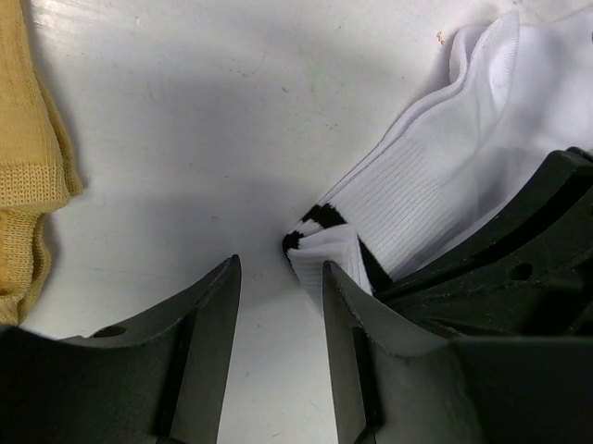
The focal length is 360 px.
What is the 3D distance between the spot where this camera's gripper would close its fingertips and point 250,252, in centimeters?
1.5

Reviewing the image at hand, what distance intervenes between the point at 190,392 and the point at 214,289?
1.21 inches

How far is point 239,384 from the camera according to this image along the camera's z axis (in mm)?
179

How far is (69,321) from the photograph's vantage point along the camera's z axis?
0.435ft

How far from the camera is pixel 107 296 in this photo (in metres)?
0.14

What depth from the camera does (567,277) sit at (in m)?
0.13

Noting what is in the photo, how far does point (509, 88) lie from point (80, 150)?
0.654 ft

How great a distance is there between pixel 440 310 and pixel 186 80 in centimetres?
13.7

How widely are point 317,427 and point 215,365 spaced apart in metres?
0.15

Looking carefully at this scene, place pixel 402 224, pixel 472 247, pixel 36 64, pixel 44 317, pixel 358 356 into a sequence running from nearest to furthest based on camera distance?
pixel 358 356, pixel 36 64, pixel 44 317, pixel 472 247, pixel 402 224

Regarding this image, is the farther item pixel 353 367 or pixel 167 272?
pixel 167 272

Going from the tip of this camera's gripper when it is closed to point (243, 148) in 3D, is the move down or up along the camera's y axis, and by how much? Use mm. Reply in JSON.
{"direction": "up", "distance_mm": 46}

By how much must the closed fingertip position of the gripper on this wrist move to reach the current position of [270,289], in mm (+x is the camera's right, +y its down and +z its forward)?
(-6, 12, 17)

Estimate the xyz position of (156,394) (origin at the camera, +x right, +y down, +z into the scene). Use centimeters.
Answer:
(-2.4, 3.0, 6.2)

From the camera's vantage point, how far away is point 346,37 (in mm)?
138

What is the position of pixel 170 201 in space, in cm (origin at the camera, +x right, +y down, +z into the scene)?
(-4.5, -0.9, 13.2)

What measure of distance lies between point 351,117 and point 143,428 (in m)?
0.13

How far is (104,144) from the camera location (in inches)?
4.58

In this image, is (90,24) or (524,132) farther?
(524,132)

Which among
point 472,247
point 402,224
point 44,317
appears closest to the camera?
point 44,317

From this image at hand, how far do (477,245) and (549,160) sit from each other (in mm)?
46

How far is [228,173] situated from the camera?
13.8cm

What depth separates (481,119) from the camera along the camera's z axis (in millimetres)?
186

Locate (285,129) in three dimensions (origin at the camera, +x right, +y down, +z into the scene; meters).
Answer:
(-0.004, -0.037, 0.142)

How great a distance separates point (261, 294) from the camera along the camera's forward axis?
0.17 meters

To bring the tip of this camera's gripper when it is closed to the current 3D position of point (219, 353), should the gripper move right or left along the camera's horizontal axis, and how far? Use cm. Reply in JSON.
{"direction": "left", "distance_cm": 1.8}

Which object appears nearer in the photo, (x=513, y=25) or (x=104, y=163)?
(x=104, y=163)
